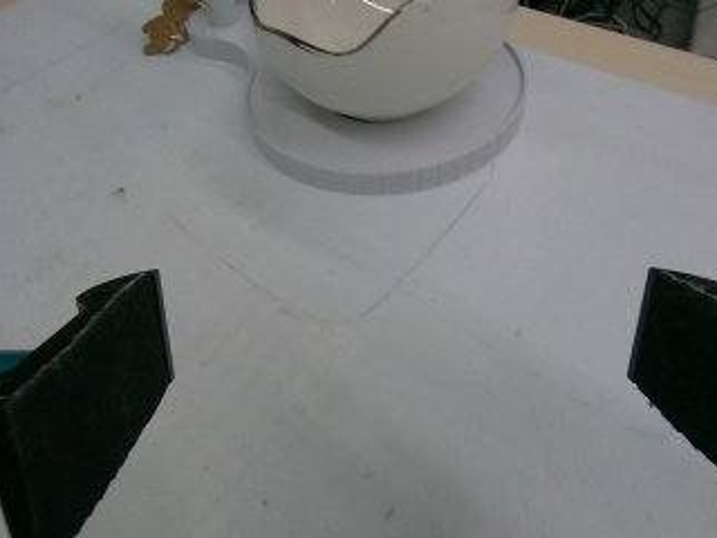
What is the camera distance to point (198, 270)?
0.778 feet

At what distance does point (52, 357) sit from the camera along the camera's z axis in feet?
0.20

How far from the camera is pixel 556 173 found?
0.26 metres

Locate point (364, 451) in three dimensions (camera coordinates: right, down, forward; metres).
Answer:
(0.002, 0.068, 0.181)

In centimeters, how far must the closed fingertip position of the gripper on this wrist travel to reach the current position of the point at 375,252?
12.3

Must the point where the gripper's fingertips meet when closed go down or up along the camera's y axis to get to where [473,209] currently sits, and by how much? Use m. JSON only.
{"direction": "up", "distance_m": 0.036}

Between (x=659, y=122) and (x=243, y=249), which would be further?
(x=659, y=122)

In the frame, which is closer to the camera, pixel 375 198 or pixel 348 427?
pixel 348 427

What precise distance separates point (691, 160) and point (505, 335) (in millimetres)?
147

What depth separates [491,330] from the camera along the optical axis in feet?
0.68

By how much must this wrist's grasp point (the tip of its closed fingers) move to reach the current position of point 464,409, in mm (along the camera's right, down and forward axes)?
(34, 47, 75)

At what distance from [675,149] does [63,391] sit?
29.6 cm

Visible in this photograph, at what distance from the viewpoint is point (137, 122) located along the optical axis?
1.025 feet

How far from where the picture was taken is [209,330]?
0.711 feet

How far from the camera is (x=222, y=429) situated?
0.19 metres

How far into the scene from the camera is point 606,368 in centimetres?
19.3

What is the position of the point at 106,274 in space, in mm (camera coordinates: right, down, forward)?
(-126, 3, 240)

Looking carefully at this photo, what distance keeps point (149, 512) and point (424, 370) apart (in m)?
0.12

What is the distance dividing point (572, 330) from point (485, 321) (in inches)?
1.39

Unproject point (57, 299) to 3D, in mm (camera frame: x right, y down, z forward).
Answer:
(-147, 15, 234)

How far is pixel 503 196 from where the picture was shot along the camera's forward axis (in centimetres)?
25.0

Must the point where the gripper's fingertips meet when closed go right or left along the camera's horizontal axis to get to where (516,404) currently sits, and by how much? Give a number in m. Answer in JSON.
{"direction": "right", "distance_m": 0.054}

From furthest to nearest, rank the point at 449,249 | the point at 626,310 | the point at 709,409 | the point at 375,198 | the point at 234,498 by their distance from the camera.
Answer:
1. the point at 375,198
2. the point at 449,249
3. the point at 626,310
4. the point at 234,498
5. the point at 709,409

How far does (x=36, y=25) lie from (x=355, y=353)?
0.42 meters

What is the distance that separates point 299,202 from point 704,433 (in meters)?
0.21

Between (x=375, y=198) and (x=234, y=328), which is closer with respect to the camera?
(x=234, y=328)

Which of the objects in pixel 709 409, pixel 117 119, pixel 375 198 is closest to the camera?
pixel 709 409
